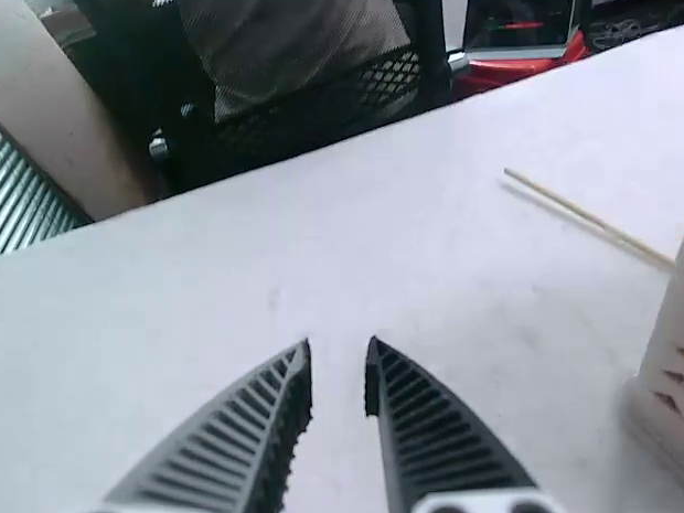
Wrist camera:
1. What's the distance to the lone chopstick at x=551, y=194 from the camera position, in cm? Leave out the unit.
31.0
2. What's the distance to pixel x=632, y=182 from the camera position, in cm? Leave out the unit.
30.3
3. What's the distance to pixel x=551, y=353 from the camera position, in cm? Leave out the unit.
24.5
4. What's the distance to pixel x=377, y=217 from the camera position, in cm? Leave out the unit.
33.3
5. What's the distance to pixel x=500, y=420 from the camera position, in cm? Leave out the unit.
22.5
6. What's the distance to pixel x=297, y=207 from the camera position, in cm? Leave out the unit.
35.8
